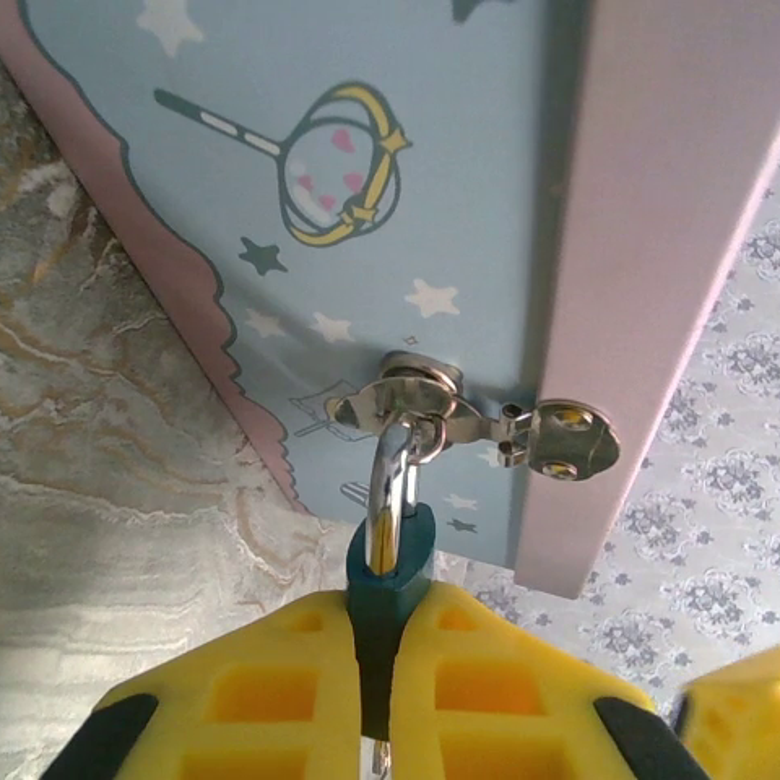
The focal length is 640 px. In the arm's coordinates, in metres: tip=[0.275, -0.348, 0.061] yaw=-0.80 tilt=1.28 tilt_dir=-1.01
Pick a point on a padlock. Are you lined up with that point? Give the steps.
Padlock: at (387, 577)
Where the gripper would land if it went straight down: (113, 554)
Error right in the picture ≈ -0.002 m
Error up in the picture ≈ 0.016 m, after correcting for the viewing angle (in raw pixels, the point is below the landing spot)
Picture right, in the arm's axes = (cos(yaw), sin(yaw)) = (cos(-0.80), sin(-0.80)) = (0.697, -0.717)
Picture up, in the arm's axes = (-sin(yaw), cos(yaw)) = (0.717, 0.697)
Move = error right × picture right + error up × picture up = -0.002 × (0.697, -0.717) + 0.016 × (0.717, 0.697) = (0.010, 0.013) m
New position = tip + move = (0.275, -0.348) + (0.010, 0.013) = (0.285, -0.335) m
Length of the move = √(0.010² + 0.013²) = 0.016 m
Lined up (within 0.02 m)? 0.016 < 0.02, so yes
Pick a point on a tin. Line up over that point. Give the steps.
Tin: at (371, 210)
Where the gripper would land if it went straight down: (113, 554)
Error right in the picture ≈ 0.012 m
Error up in the picture ≈ 0.058 m
Picture right, in the arm's axes = (cos(yaw), sin(yaw)) = (cos(-0.80), sin(-0.80)) = (0.697, -0.717)
Picture up, in the arm's axes = (-sin(yaw), cos(yaw)) = (0.717, 0.697)
Move = error right × picture right + error up × picture up = 0.012 × (0.697, -0.717) + 0.058 × (0.717, 0.697) = (0.050, 0.032) m
New position = tip + move = (0.275, -0.348) + (0.050, 0.032) = (0.325, -0.316) m
Length of the move = √(0.050² + 0.032²) = 0.059 m
Lined up before moving (within 0.02 m)? 0.059 ≥ 0.02, so no
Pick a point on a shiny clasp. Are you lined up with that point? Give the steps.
Shiny clasp: at (558, 439)
Where the gripper would land if it went straight down: (113, 554)
Error right in the picture ≈ 0.022 m
Error up in the picture ≈ 0.024 m
Picture right, in the arm's axes = (cos(yaw), sin(yaw)) = (cos(-0.80), sin(-0.80)) = (0.697, -0.717)
Picture up, in the arm's axes = (-sin(yaw), cos(yaw)) = (0.717, 0.697)
Move = error right × picture right + error up × picture up = 0.022 × (0.697, -0.717) + 0.024 × (0.717, 0.697) = (0.033, 0.001) m
New position = tip + move = (0.275, -0.348) + (0.033, 0.001) = (0.308, -0.347) m
Length of the move = √(0.033² + 0.001²) = 0.033 m
Lined up (within 0.02 m)? 0.033 ≥ 0.02, so no
